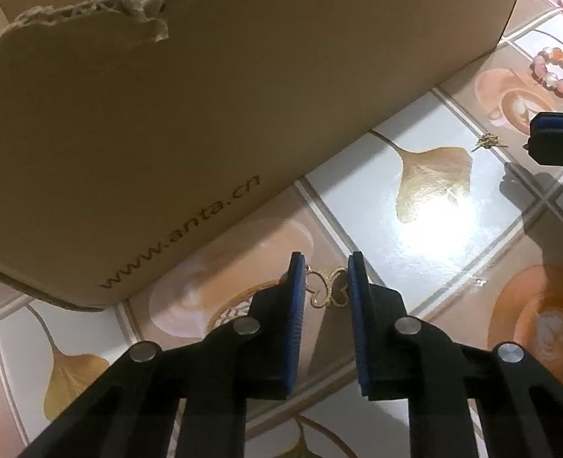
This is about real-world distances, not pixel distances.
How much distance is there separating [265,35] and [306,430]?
0.126 meters

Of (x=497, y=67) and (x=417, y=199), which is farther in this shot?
(x=497, y=67)

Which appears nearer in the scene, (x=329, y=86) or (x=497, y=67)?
(x=329, y=86)

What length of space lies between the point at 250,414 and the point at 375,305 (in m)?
0.066

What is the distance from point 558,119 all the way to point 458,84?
2.78 inches

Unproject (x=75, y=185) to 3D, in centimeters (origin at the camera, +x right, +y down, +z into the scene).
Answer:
(-5.1, -0.9, 7.2)

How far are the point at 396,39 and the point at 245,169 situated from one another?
0.241ft

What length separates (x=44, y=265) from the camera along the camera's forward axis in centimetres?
8.4

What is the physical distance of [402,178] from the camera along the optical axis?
143 mm

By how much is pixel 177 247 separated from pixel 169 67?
0.078 metres

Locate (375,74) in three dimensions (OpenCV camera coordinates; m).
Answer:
(0.035, -0.059, 0.115)

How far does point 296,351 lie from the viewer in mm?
83

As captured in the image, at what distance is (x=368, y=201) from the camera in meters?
0.140

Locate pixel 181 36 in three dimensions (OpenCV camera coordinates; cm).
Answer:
(-2.2, -3.8, 5.8)

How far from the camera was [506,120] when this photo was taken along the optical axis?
5.87 inches

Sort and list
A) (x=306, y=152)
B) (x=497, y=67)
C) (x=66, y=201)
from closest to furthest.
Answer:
(x=66, y=201) < (x=306, y=152) < (x=497, y=67)

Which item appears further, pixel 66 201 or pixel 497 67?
pixel 497 67

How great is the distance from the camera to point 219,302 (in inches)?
5.15

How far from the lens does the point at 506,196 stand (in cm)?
13.2

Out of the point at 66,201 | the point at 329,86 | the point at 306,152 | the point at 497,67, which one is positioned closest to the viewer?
the point at 66,201

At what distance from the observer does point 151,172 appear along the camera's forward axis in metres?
0.086

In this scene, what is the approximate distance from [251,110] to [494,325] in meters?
0.121

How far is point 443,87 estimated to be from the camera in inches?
6.39
